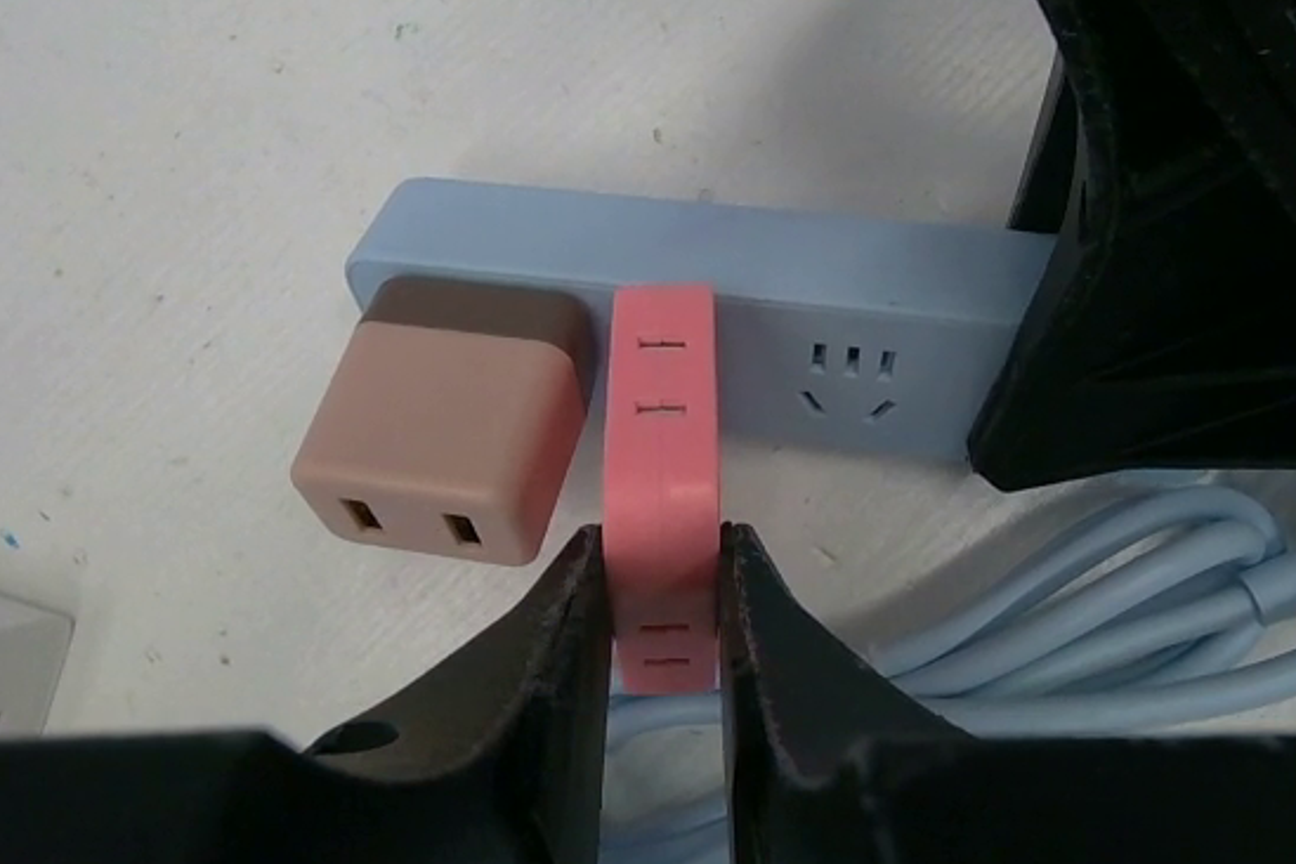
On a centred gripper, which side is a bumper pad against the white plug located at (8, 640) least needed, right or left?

right

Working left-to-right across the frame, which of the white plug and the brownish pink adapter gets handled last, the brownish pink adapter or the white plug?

the brownish pink adapter

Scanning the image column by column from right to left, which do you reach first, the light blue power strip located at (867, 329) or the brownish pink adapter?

the light blue power strip

